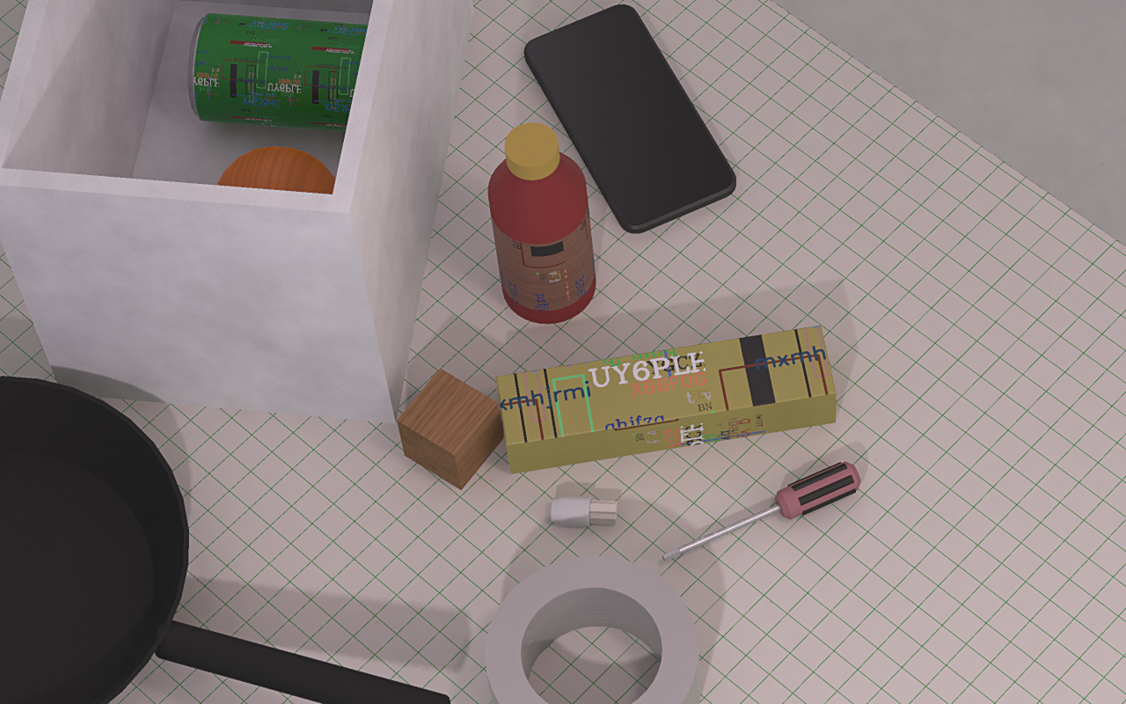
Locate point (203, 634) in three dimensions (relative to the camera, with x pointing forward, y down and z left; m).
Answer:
(1.686, 0.153, 0.195)

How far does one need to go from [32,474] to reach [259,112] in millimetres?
260

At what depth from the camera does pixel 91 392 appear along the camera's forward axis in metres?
1.820

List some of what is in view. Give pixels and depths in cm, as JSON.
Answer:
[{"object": "can", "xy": [274, 71], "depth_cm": 185.9}, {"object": "phone", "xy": [630, 119], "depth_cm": 189.2}]

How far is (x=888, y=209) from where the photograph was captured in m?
1.856

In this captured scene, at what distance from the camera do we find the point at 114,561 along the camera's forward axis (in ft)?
5.782

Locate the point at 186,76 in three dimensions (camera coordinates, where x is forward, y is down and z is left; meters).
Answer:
(1.937, -0.172, 0.235)

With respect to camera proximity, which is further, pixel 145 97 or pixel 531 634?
pixel 145 97

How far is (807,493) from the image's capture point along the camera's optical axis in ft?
5.711

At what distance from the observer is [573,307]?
1.823 m

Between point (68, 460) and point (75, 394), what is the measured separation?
0.151 feet

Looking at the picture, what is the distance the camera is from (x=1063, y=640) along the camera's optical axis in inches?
67.08

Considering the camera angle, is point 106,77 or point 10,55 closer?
point 106,77

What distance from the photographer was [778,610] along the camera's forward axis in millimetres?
1724

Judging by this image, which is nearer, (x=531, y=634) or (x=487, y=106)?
(x=531, y=634)

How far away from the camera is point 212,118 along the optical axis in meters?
1.888

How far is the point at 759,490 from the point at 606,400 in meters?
0.101

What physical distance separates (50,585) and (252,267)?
0.231 metres
